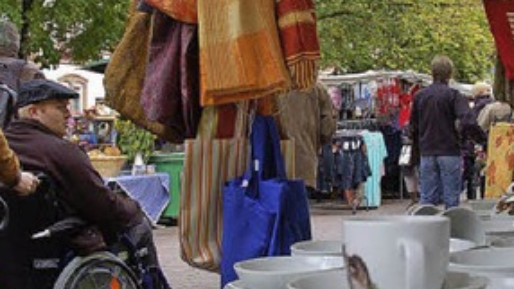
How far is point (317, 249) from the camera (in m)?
2.061
